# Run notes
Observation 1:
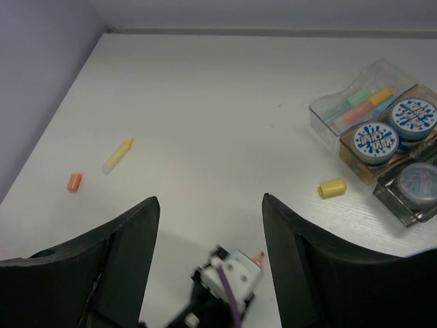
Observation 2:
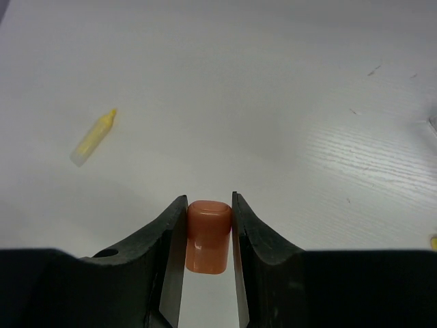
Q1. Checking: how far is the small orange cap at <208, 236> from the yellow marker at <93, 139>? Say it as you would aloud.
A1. Thirteen inches

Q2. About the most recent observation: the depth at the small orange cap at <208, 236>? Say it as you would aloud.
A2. Five inches

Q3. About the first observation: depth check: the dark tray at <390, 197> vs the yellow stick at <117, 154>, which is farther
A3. The yellow stick

